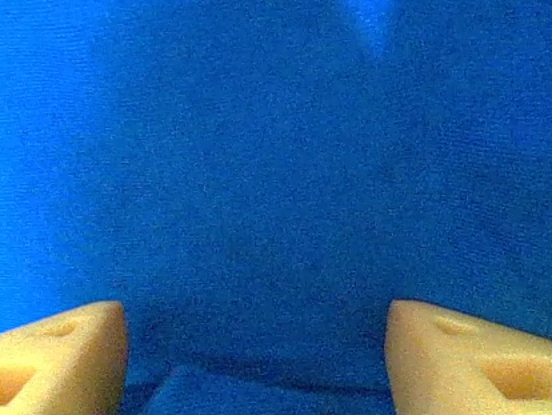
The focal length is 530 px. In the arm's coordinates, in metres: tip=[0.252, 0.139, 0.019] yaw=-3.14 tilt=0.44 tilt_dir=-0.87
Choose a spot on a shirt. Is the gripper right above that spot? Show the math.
Shirt: pixel (228, 71)
Spot straight below the gripper: (270, 307)
Error right in the picture: about -0.008 m
Error up in the picture: about 0.046 m
Picture right, in the arm's axes = (cos(yaw), sin(yaw)) = (cos(-3.14), sin(-3.14)) = (-1.000, -0.002)
Picture up, in the arm's axes = (-sin(yaw), cos(yaw)) = (0.002, -1.000)
Move = error right * picture right + error up * picture up = -0.008 * (-1.000, -0.002) + 0.046 * (0.002, -1.000) = (0.008, -0.046) m
New position = tip + move = (0.252, 0.139) + (0.008, -0.046) = (0.260, 0.093) m
Length of the move = sqrt(0.008^2 + (-0.046)^2) = 0.047 m
Lined up (within 0.02 m)? 0.047 >= 0.02, so no
